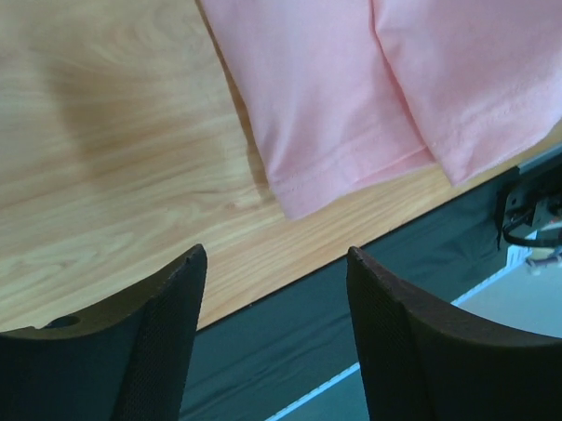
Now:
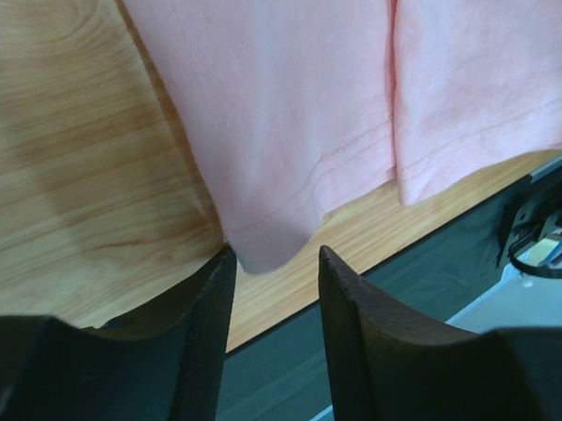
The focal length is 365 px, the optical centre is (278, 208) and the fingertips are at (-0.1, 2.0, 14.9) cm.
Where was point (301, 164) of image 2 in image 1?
[324, 143]
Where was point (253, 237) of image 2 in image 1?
[291, 188]
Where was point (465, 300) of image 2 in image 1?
[474, 280]
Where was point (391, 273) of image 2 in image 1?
[398, 242]
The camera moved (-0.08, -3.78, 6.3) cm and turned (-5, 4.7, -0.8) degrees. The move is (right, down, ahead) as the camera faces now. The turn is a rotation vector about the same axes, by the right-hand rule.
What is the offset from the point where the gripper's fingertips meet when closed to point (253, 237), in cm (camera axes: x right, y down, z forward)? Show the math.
In image 1: (291, 188)
Lens distortion: small
Corrected for the turn = (291, 188) rotated by (5, -4.7, 0.8) degrees = (262, 156)
Disparity in y = 156 - 237 = -81 px
Pixels from centre = 156 - 208 = -52 px
Depth = (focal length · move down - pixels from centre · move ahead) / disparity = (365 · (-3.78) - (-52) · 6.3) / (-81) = (-1379.7 - (-327.6)) / (-81) = -1052.1 / (-81) = 13.0 cm
Right of the camera = (x - centre x) · depth / focal length = (253 - 278) · 13.0 / 365 = -0.9 cm
Down from the camera = (y - centre y) · depth / focal length = (237 - 208) · 13.0 / 365 = 1.0 cm
From the fingertips = (right, down, depth) - fingertips = (-0.9, 1.0, 13.0) - (-0.1, 2.0, 14.9) = (-0.8, -1.0, -1.9) cm
Between the fingers? no
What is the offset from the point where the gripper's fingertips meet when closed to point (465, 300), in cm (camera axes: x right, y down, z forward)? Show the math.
In image 1: (474, 280)
Lens distortion: small
Corrected for the turn = (474, 280) rotated by (5, -4.7, 0.8) degrees = (434, 248)
Disparity in y = 248 - 300 = -52 px
Pixels from centre = 248 - 208 = 40 px
Depth = (focal length · move down - pixels from centre · move ahead) / disparity = (365 · (-3.78) - 40 · 6.3) / (-52) = (-1379.7 - 252) / (-52) = -1631.7 / (-52) = 31.4 cm
Right of the camera ≈ 16.4 cm
Down from the camera ≈ 8.1 cm
From the fingertips = (right, down, depth) - fingertips = (16.4, 8.1, 31.4) - (-0.1, 2.0, 14.9) = (16.5, 6.1, 16.5) cm
Between the fingers? no
